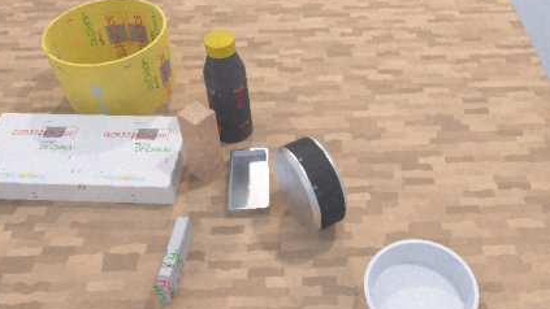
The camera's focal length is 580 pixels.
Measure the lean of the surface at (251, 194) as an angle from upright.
90 deg
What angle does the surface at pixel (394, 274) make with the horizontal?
1 deg
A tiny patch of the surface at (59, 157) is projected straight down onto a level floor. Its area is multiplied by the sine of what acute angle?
90 deg
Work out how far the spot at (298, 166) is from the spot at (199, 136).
11.1 centimetres
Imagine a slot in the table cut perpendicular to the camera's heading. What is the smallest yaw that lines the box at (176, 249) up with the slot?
82 deg
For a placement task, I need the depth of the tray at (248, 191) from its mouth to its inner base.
0.9 centimetres
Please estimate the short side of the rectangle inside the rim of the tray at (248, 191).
3.6 centimetres
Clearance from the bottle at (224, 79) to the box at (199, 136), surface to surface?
2.9 centimetres
